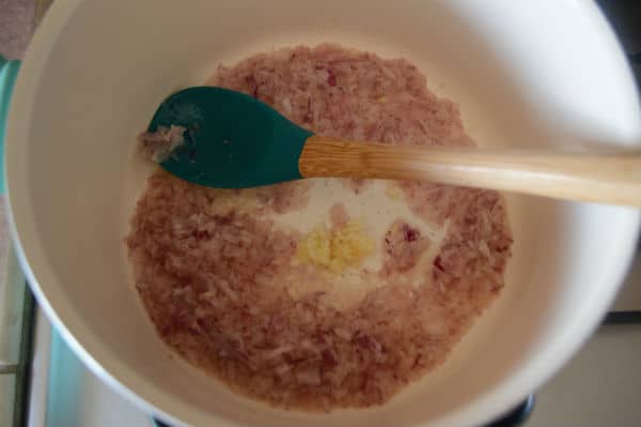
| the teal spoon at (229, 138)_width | 5.6 cm |
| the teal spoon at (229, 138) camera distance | 43.1 cm |
